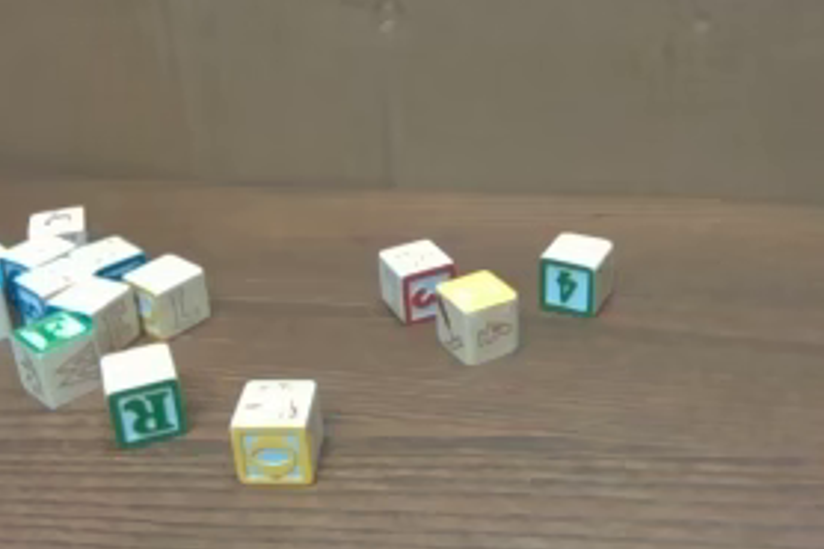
* **the yellow cube located at 478,307 width (real):** 3.8 centimeters
* **distance the white cube located at 170,280 to the yellow cube located at 478,307:** 15.9 centimeters
* **camera depth of the yellow cube located at 478,307:** 44.2 centimeters
